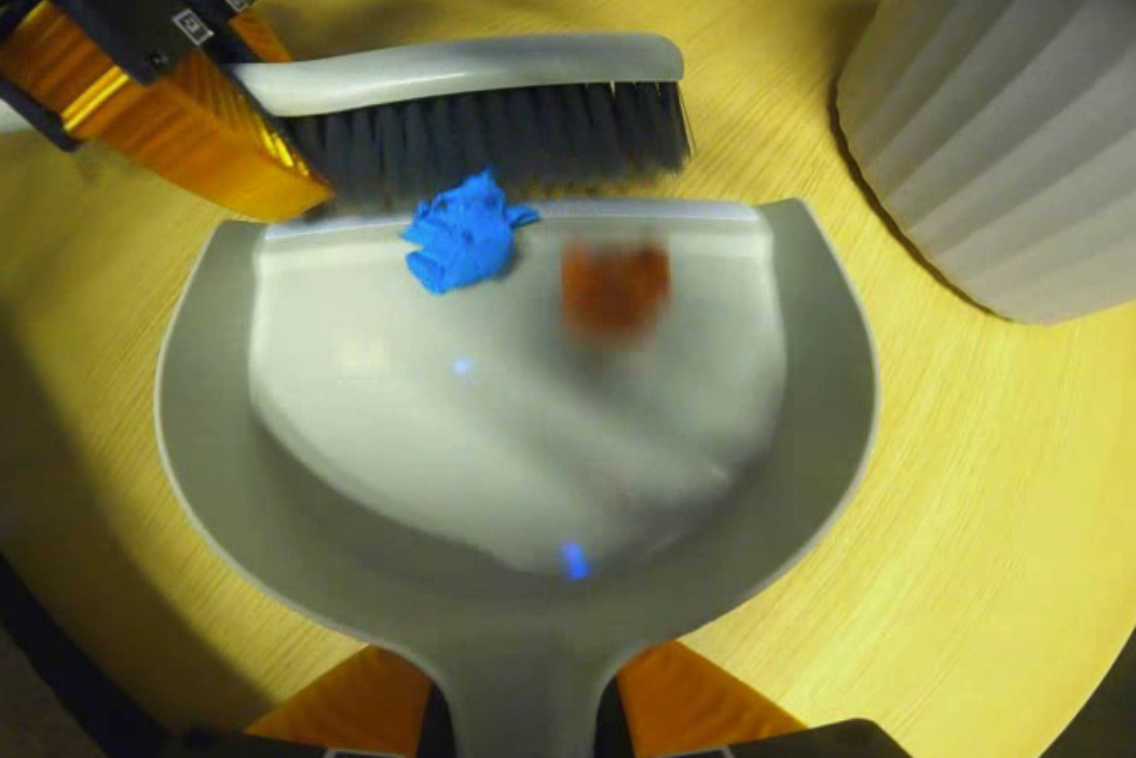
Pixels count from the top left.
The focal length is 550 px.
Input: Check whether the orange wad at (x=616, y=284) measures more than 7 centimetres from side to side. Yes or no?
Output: No
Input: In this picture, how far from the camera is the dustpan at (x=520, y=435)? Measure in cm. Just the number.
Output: 17.4
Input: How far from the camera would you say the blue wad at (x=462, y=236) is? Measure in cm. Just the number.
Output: 17.4
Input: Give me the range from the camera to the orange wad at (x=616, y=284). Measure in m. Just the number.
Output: 0.184
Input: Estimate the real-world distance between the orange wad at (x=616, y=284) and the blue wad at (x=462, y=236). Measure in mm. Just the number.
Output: 56
